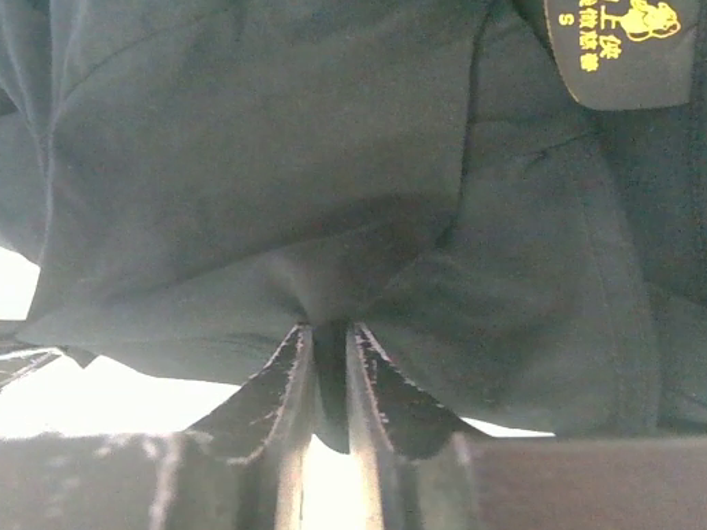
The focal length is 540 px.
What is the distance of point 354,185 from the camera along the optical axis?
0.178 meters

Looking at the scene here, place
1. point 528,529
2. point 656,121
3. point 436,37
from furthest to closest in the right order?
point 436,37, point 656,121, point 528,529

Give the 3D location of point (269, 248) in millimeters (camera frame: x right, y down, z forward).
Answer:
(-29, -6, 181)

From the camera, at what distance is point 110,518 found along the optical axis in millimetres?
33

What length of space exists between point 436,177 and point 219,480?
0.464 ft

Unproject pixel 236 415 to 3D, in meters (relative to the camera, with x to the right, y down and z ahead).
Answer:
(-0.019, 0.024, 0.084)

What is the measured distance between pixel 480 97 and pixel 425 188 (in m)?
0.032

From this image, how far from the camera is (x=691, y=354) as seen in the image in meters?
0.152

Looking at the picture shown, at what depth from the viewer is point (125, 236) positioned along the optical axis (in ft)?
0.660

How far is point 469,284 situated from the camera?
0.176 m

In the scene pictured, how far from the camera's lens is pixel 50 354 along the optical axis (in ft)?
0.704

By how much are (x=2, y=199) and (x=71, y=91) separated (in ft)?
0.799

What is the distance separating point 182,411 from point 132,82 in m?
0.221

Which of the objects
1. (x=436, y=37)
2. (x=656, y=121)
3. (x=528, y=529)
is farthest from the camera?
(x=436, y=37)

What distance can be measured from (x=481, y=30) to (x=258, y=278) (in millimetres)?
106

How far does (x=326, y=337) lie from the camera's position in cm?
16.4

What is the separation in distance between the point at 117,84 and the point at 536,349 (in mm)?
177

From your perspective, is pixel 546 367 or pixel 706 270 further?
pixel 546 367

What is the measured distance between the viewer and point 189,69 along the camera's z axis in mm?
194

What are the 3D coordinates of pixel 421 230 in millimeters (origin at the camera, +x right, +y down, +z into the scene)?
(22, -11, 179)

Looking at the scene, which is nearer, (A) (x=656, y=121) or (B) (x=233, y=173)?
(A) (x=656, y=121)

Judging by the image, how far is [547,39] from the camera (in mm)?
157

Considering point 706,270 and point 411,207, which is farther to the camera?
point 411,207
